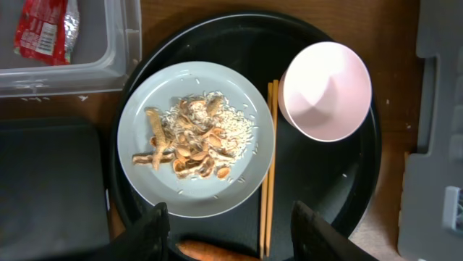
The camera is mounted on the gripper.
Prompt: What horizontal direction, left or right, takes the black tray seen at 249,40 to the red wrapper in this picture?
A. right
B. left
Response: B

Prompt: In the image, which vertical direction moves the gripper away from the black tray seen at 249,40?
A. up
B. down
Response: B

